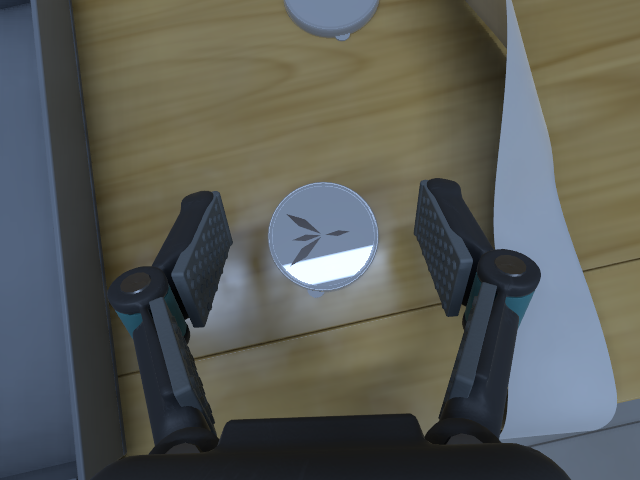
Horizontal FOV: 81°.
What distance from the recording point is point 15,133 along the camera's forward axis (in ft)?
0.648

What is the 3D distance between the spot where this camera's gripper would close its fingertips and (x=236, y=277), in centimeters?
6.7

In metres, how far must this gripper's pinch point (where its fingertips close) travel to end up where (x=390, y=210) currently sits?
0.061

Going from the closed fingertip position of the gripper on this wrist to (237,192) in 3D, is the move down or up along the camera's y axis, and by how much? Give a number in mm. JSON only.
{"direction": "up", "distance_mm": 19}

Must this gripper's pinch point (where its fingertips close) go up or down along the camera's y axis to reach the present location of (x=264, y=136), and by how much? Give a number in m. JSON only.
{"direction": "up", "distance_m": 0.049}

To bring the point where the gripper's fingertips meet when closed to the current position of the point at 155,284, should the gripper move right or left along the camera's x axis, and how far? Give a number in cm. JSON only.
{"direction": "left", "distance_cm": 4.4}

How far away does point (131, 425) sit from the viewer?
6.80 inches

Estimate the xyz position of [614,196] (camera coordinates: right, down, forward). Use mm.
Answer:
(145, -21, 183)

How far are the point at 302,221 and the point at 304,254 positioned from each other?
1.6 centimetres

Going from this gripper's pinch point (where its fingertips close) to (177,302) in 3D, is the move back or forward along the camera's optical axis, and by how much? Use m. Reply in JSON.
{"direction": "back", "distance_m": 0.022}

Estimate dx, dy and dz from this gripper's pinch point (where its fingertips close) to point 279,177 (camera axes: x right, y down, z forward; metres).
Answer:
(-0.021, -0.027, 0.055)

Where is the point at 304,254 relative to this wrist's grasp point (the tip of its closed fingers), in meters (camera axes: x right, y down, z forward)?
(-0.008, 0.012, 0.042)

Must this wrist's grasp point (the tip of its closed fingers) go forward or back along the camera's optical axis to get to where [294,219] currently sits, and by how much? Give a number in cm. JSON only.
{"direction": "forward", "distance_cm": 4.5}

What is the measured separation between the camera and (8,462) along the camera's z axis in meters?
0.169

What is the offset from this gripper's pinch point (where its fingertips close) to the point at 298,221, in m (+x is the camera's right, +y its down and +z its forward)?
(-0.011, -0.004, 0.045)

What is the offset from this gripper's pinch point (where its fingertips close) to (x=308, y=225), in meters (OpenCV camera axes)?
(-0.006, -0.002, 0.044)

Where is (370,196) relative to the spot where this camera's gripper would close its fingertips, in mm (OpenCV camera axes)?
(25, -17, 51)

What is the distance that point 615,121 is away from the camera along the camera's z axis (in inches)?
7.48
